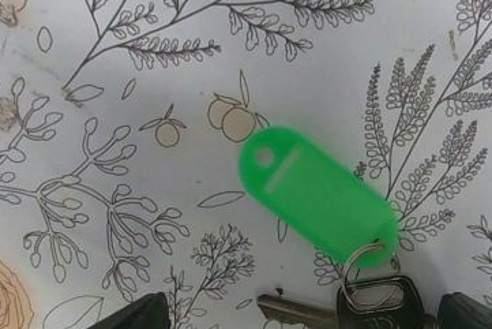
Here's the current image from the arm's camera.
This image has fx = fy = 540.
From the end effector fingertips to the keys at pixel x=380, y=305 it is 2 centimetres.
Measured along the approach axis, the fingertips are short of the green tag at pixel x=314, y=195 by 2 centimetres.
